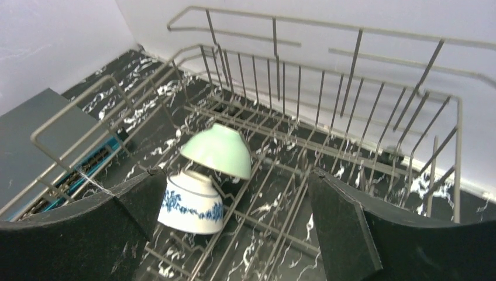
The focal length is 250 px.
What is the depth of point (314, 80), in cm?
42.5
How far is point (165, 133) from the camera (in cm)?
56.4
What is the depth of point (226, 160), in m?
0.362
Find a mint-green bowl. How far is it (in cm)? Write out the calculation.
Pixel: (216, 148)
Opposite edges: (191, 137), (250, 159)
Span in pixels = √((250 − 191)² + (159 − 137)²) = 63 px
Real span ≈ 9.7 cm
Distance from the camera = focal length × real span ÷ span in pixels = 250 × 9.7 ÷ 63 = 38.5 cm
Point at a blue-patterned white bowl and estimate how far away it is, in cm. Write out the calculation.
Pixel: (192, 212)
Opposite edges: (188, 232), (202, 174)
Span in pixels = √((202 − 188)² + (232 − 174)²) = 60 px
Real span ≈ 8.3 cm
Distance from the camera = focal length × real span ÷ span in pixels = 250 × 8.3 ÷ 60 = 34.6 cm
